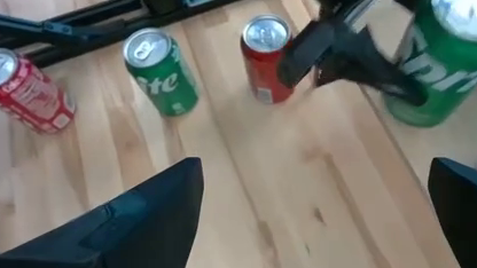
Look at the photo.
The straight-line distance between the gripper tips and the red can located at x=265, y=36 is 33.9 cm.
